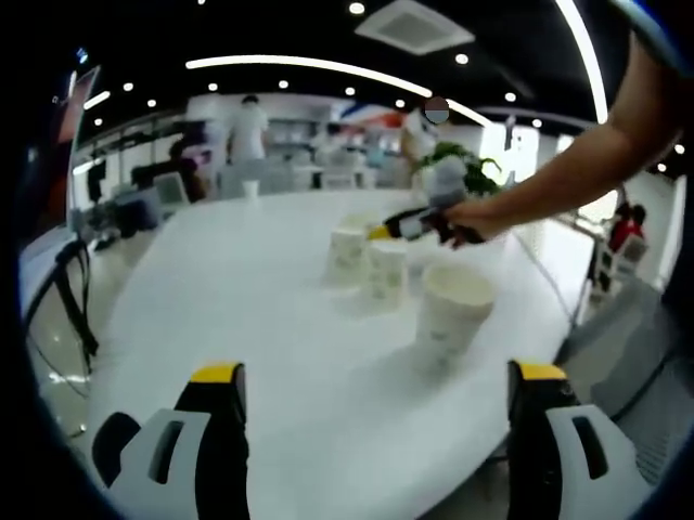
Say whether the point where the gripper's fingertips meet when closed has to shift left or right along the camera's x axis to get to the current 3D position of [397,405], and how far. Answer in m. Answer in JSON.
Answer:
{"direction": "right", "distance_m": 0.029}

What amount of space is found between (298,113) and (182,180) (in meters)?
3.859

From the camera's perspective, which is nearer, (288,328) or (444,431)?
(444,431)

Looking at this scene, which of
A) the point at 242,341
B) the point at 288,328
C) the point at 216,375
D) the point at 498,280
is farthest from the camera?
the point at 498,280

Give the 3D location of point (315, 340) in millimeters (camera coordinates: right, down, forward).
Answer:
(-62, 86, 252)

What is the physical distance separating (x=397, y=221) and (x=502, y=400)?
30.0cm

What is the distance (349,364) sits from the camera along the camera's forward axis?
22.6cm

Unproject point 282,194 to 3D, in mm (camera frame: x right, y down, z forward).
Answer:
(-429, -357, 1053)

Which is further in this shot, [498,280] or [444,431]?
[498,280]

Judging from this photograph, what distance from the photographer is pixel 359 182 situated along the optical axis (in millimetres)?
3169

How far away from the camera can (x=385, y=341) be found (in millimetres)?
262

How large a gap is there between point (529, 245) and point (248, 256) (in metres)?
0.882

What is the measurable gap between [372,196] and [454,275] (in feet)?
3.271

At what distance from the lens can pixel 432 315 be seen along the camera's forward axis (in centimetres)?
19.3

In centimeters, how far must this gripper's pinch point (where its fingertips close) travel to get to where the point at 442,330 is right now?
9.3

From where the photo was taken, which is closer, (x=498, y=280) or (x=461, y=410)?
(x=461, y=410)

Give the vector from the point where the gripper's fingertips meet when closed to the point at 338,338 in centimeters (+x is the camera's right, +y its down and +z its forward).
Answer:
(-3.2, 3.4, 13.5)

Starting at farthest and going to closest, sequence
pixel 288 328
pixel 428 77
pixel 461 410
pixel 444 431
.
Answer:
pixel 428 77
pixel 288 328
pixel 461 410
pixel 444 431

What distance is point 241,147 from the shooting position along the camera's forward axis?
6.264 feet

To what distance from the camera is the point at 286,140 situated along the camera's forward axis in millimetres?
4363

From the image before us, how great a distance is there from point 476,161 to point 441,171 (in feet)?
1.946

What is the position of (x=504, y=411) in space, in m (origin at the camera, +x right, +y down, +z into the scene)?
(0.137, 0.146, 0.170)

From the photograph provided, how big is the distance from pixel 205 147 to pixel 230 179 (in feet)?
6.246

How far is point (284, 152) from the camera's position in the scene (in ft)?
14.676

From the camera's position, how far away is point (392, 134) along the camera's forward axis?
17.861 ft

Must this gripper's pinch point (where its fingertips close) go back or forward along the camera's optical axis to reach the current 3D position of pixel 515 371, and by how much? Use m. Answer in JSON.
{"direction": "back", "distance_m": 0.038}

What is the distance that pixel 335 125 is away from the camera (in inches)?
187.57
